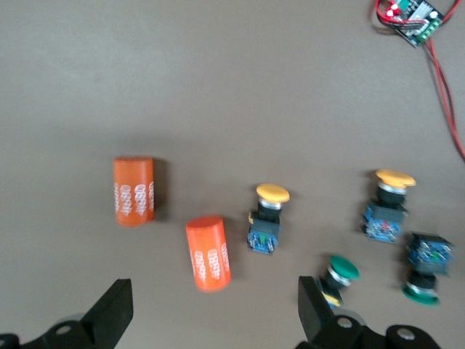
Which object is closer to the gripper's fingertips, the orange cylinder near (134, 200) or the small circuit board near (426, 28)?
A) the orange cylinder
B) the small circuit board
A)
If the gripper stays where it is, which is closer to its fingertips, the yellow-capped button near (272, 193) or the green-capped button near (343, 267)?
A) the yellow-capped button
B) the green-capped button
A)
